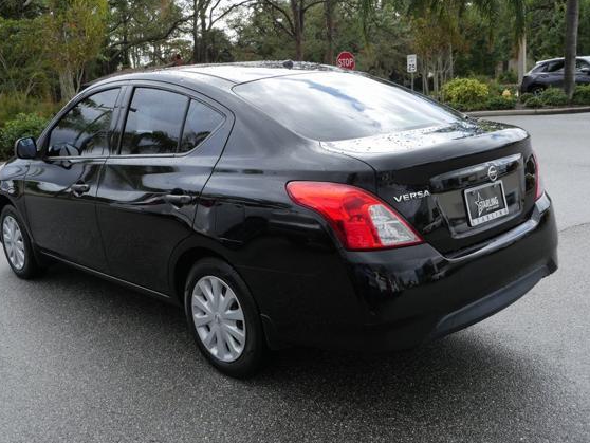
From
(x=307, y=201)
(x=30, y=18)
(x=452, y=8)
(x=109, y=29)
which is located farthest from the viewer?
(x=109, y=29)

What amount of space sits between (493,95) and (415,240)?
2143 centimetres

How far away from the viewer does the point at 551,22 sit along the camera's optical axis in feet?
146

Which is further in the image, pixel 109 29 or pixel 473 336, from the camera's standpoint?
pixel 109 29

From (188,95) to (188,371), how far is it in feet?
5.10

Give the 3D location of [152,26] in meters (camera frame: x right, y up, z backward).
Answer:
(-8.45, 11.56, -37.28)

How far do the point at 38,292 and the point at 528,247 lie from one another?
12.2 feet

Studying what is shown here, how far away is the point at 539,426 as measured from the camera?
2.82 m

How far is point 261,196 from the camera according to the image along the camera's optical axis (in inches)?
116

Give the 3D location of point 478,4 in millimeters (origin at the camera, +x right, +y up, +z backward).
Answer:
(5322, 6291, -18467)

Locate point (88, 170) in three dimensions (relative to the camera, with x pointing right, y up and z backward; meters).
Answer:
(-1.36, 0.33, -4.12)

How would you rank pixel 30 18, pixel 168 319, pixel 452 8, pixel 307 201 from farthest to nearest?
pixel 30 18
pixel 452 8
pixel 168 319
pixel 307 201

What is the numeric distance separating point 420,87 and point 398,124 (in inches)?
2330

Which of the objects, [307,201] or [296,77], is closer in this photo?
[307,201]

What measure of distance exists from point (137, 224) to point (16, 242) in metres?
2.18

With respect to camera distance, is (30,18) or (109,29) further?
(109,29)

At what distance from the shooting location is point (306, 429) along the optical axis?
114 inches

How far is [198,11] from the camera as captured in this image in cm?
3633

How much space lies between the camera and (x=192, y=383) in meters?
3.37

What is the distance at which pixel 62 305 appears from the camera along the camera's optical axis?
4660mm

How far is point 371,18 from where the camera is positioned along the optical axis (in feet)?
77.2

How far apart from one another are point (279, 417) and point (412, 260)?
3.34 feet

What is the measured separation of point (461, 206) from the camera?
2873mm
